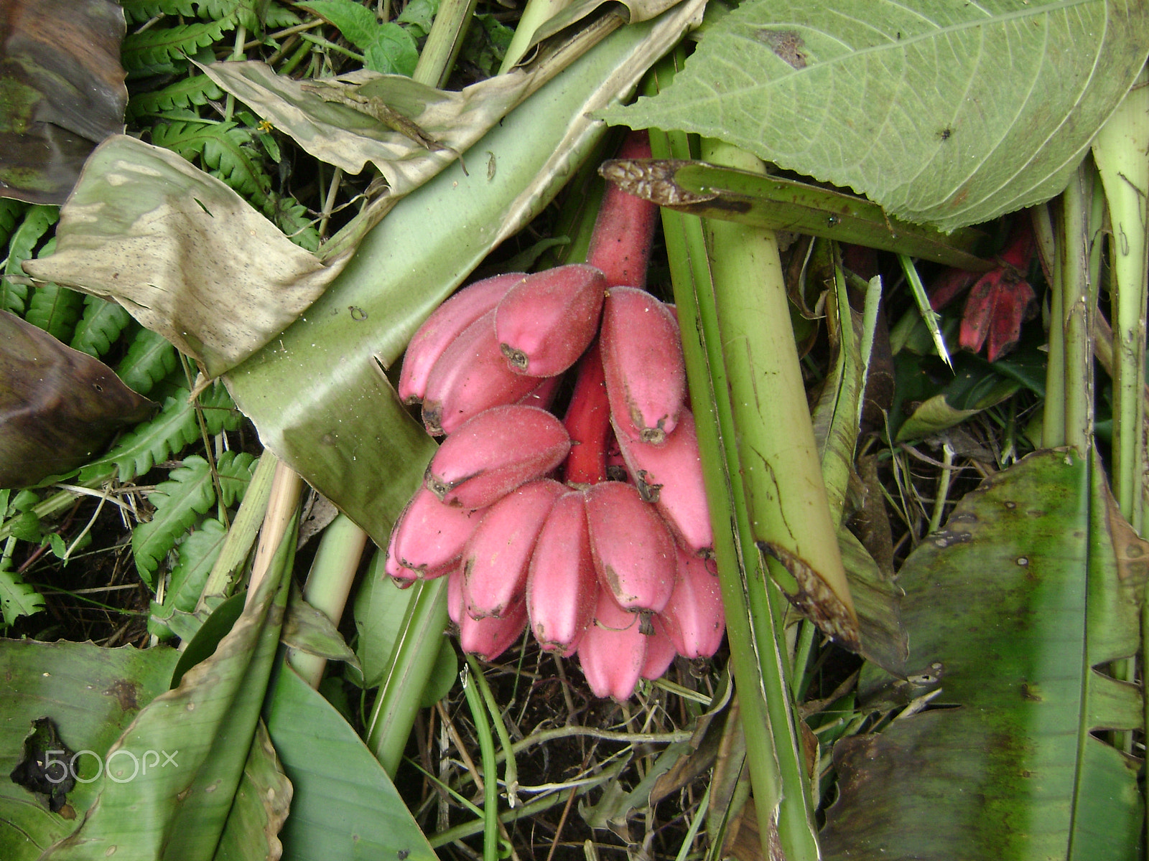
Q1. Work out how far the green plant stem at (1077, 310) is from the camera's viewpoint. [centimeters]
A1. The green plant stem at (1077, 310) sits about 42.3 centimeters away.

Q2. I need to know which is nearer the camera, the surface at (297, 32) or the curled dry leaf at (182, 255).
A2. It looks like the curled dry leaf at (182, 255) is nearer.

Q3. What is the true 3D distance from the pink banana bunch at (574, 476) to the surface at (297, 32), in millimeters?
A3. About 335 millimeters apart.

